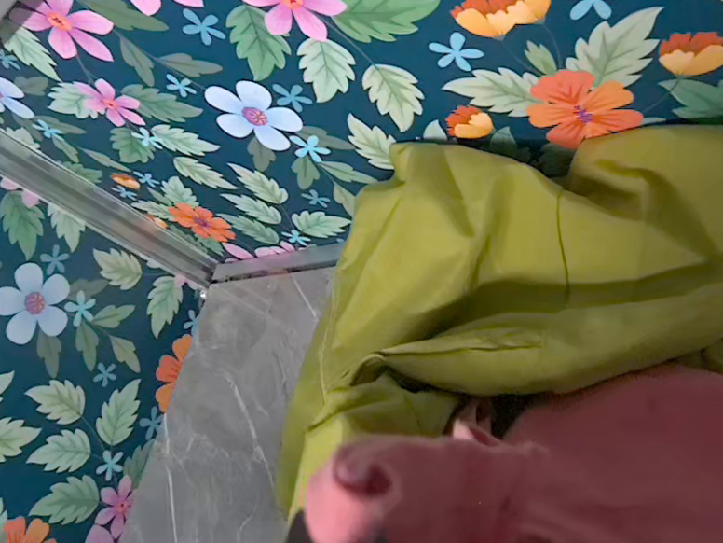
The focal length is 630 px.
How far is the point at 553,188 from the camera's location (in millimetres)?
413

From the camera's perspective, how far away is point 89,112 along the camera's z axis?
597 mm

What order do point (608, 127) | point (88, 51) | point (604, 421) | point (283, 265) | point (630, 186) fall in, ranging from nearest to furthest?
1. point (604, 421)
2. point (630, 186)
3. point (608, 127)
4. point (88, 51)
5. point (283, 265)

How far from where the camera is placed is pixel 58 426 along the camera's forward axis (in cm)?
76.5

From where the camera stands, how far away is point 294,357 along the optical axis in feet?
2.129

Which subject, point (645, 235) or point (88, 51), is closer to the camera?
point (645, 235)

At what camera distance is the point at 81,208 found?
0.771m

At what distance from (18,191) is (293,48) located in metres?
0.475

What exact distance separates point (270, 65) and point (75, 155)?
0.344m

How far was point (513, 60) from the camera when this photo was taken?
40.2 cm

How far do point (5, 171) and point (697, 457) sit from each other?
0.729 meters

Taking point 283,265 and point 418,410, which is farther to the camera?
point 283,265

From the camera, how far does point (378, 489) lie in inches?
3.46

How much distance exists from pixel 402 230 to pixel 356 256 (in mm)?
65

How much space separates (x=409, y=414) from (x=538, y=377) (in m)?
0.074

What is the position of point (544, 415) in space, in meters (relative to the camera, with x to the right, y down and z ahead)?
(0.097, 0.069, 0.356)

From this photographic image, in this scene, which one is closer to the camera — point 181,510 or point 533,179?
point 533,179

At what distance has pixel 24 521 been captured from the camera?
2.409ft

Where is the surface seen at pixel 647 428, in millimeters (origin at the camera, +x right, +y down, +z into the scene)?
(136, 68, 323)

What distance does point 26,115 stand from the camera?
2.090 feet

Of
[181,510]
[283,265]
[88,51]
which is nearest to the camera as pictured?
[88,51]

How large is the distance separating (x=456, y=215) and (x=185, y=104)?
270 millimetres

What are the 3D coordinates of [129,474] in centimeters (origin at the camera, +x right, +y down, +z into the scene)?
(-29.9, 23.7, 82.4)
